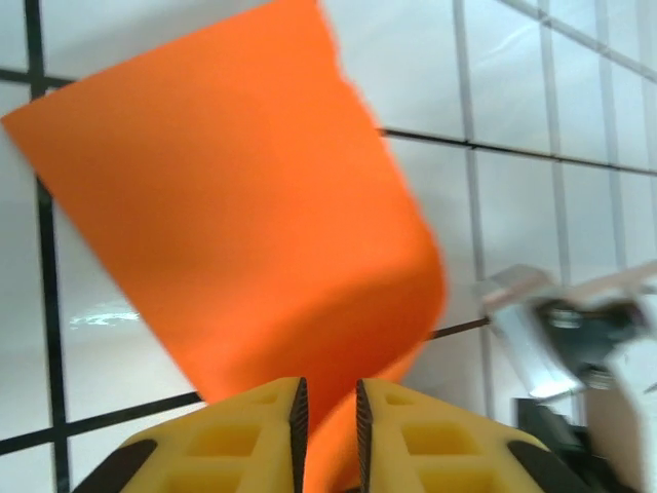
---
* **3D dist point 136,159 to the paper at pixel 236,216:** 3.7cm
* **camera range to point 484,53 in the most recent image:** 24.3cm
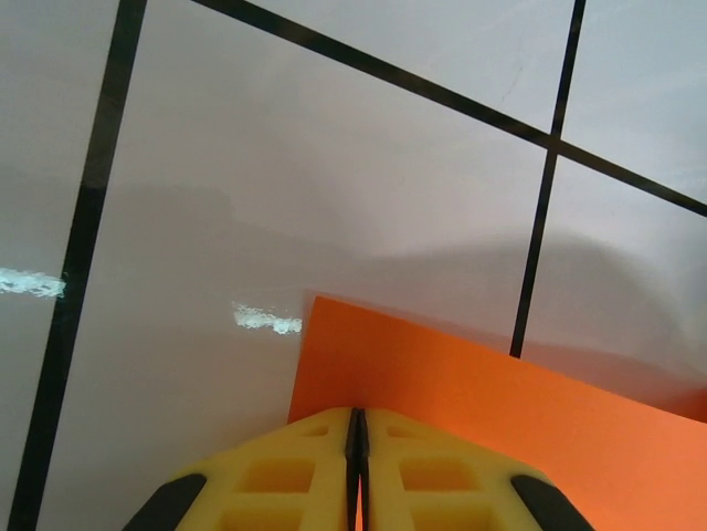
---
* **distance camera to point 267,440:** 7.4cm
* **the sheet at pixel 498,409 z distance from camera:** 11.2cm
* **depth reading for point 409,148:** 9.6cm
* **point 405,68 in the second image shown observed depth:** 9.5cm
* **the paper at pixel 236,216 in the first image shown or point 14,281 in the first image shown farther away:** the paper at pixel 236,216 in the first image shown
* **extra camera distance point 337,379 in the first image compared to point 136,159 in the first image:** 3.9cm
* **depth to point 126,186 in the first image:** 12.6cm
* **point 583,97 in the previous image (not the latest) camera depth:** 32.0cm
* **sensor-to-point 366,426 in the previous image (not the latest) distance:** 7.5cm
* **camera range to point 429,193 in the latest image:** 9.9cm
